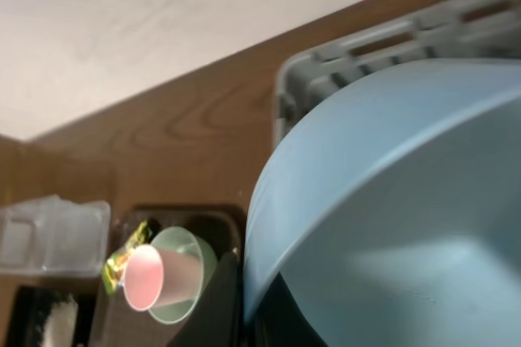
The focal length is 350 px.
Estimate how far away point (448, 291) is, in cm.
13.8
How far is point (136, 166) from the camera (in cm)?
66.6
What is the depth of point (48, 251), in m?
0.766
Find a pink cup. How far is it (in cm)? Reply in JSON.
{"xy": [164, 272], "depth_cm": 40.5}
